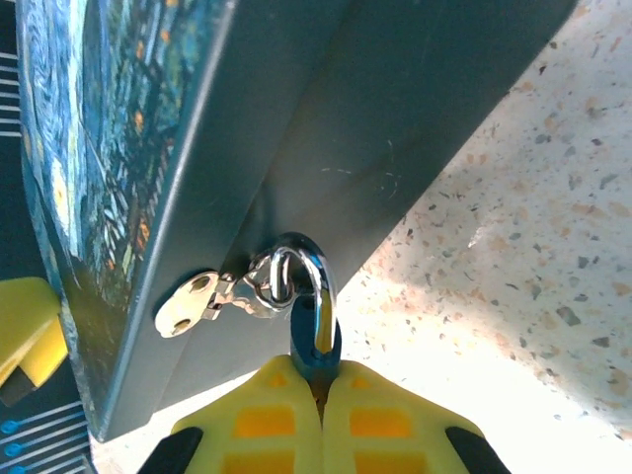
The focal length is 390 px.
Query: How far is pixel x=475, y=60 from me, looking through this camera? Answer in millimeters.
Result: about 71mm
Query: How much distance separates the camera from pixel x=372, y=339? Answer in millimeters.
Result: about 130mm
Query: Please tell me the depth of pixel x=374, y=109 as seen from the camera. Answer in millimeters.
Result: about 67mm
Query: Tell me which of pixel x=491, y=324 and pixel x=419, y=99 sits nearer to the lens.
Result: pixel x=419, y=99
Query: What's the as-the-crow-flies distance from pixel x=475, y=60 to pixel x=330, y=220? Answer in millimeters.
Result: about 43mm
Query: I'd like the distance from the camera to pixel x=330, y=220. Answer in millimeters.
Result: about 90mm
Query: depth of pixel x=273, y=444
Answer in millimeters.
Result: about 59mm
